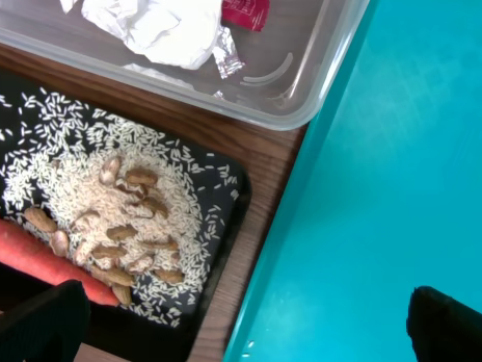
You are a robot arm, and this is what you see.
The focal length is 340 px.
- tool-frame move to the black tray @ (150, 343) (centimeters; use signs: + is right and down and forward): [-8.7, 18.6, 13.0]
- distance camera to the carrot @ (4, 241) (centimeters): 27.8
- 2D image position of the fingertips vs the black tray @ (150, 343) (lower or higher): higher
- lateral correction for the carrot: left
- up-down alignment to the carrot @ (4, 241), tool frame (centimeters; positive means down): 9.6
